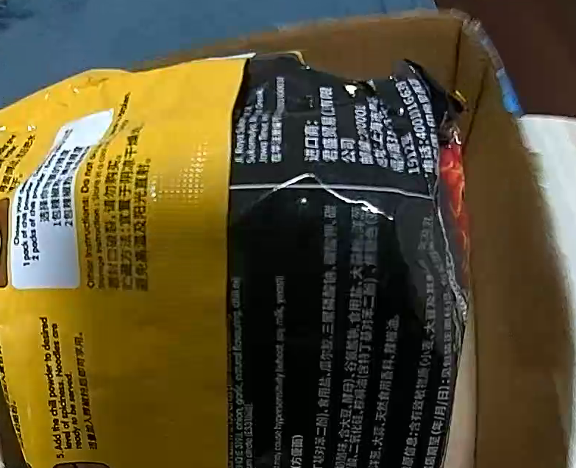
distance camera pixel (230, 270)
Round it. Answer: The camera is 7 cm from pixel (230, 270).
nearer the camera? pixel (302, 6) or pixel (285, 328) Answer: That would be pixel (285, 328).
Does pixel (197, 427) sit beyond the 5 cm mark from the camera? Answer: Yes
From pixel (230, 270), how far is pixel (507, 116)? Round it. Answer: 14 cm
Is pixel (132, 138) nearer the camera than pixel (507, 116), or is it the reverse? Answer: pixel (132, 138)
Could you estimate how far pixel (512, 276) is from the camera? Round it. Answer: Its depth is about 18 cm.
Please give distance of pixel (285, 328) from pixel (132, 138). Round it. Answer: Around 4 cm.
